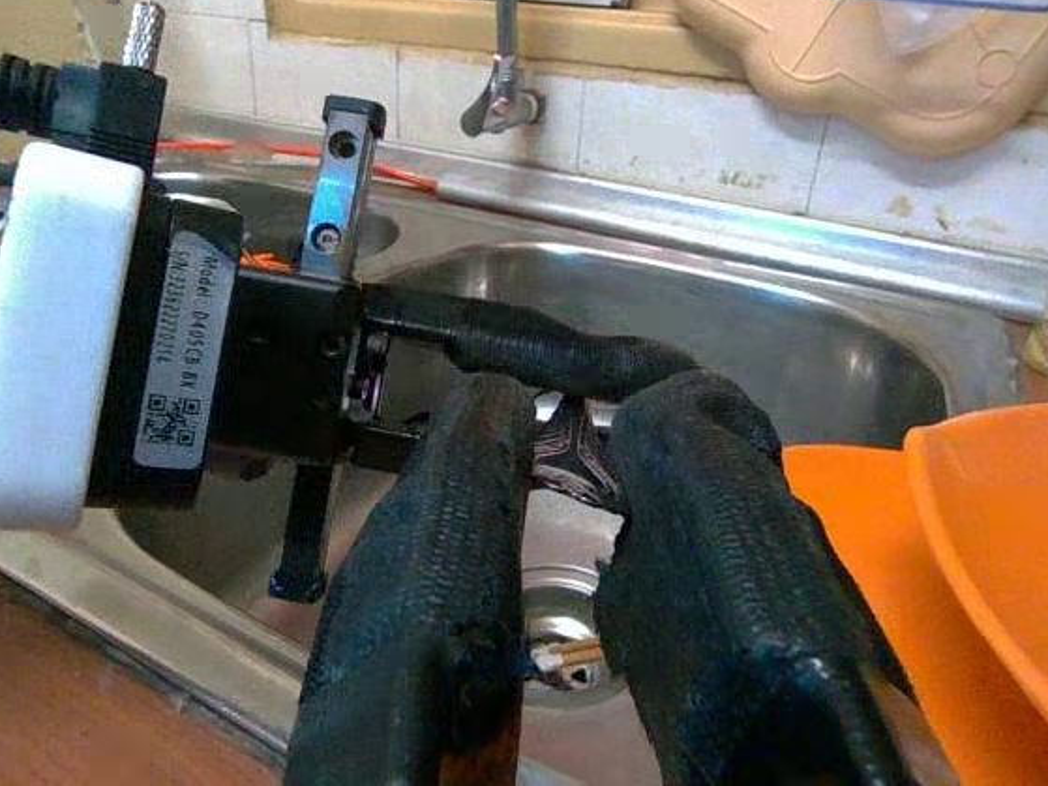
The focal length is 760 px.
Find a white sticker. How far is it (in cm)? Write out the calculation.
Position in the image: (199, 278)
Endpoints: (166, 467), (205, 240)
Span in the image = sqrt((205 - 166)^2 + (467 - 240)^2) = 230 px
True span: about 4.0 cm
Depth = focal length * true span / span in the image = 760 * 4.0 / 230 = 13.2 cm
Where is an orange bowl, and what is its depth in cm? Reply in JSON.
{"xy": [1007, 481], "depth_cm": 23.4}
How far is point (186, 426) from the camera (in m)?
0.131
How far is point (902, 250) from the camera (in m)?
0.512
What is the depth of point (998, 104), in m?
0.457
